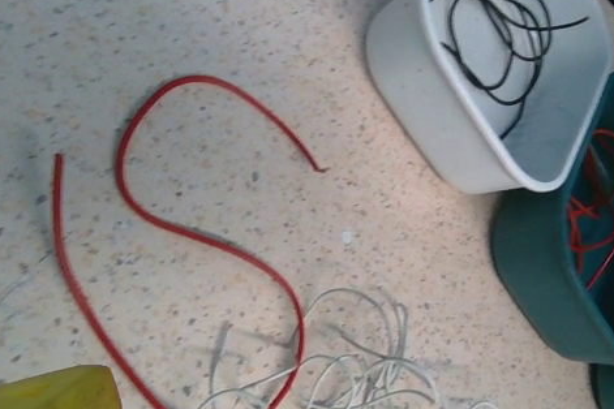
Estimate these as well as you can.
- Swinging the camera left or right would put the teal bin near (x=599, y=328) farther from the centre of view. Which is it?
A: right
B: left
- B: left
- If you counted objects on each side of the photo's vertical midline, which side's count, left or right, would include the teal bin near (x=599, y=328)?
A: right
B: left
- A: right
